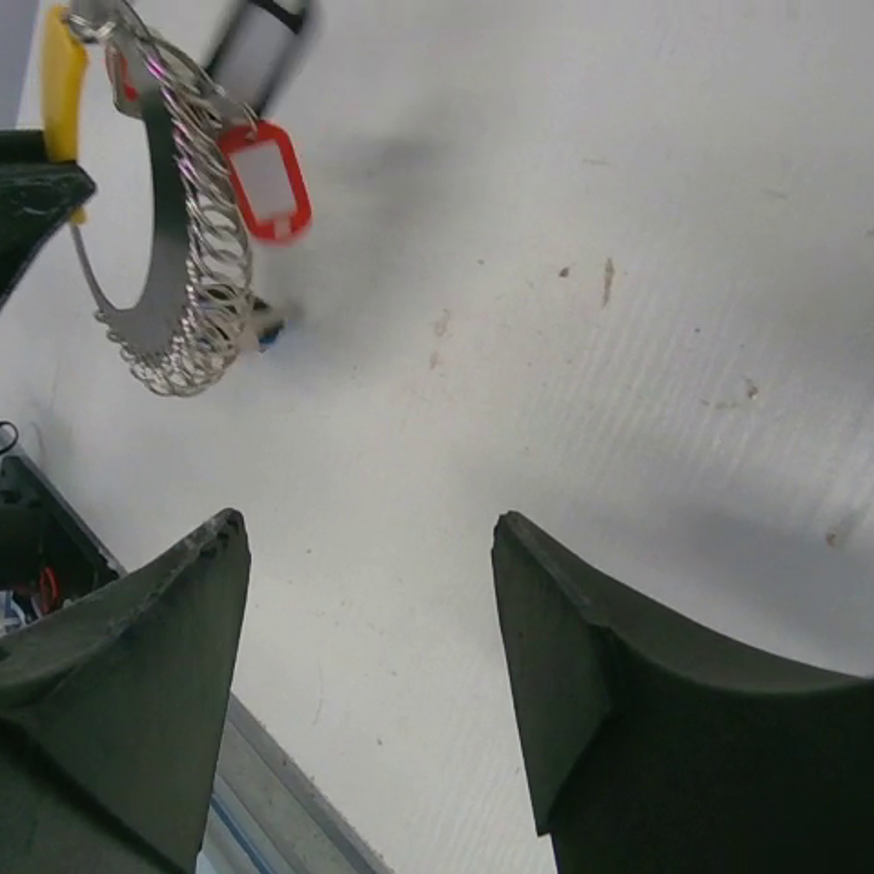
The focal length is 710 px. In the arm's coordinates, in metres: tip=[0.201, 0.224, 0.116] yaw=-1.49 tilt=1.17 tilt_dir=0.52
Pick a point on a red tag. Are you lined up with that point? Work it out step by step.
Red tag: pixel (263, 162)
Where the gripper would land if lowered vertically: (600, 522)
Gap right in the picture ≈ -0.047 m
Gap up in the picture ≈ 0.098 m
Picture right, in the arm's axes = (cos(yaw), sin(yaw)) = (cos(-1.49), sin(-1.49)) = (0.081, -0.997)
Picture up, in the arm's axes = (-sin(yaw), cos(yaw)) = (0.997, 0.081)
Move = gap right · picture right + gap up · picture up = -0.047 · (0.081, -0.997) + 0.098 · (0.997, 0.081) = (0.094, 0.055) m
New position = tip + move = (0.201, 0.224) + (0.094, 0.055) = (0.295, 0.279) m
Distance to move = √(0.094² + 0.055²) = 0.109 m
Lined up (within 0.02 m)? 0.109 ≥ 0.02, so no
